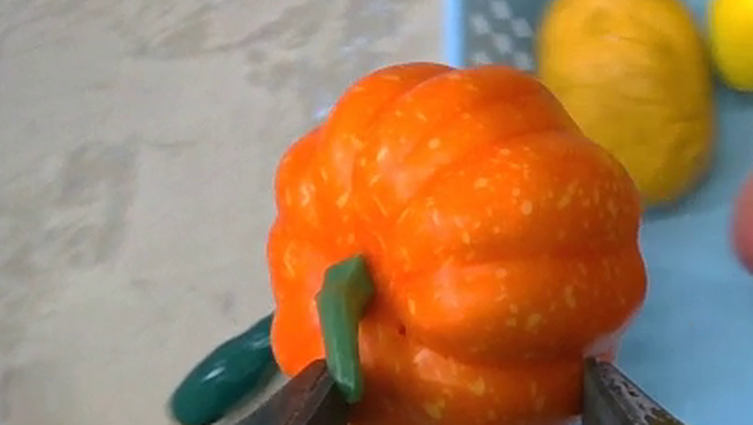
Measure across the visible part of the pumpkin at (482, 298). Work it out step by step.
Physical span ≈ 6.9 cm
Opposite edges: (316, 128), (580, 398)
Apparent span = √((580 - 316)² + (398 - 128)²) = 378 px
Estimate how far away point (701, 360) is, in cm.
28.1
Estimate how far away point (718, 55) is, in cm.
27.6
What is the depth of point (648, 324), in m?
0.294
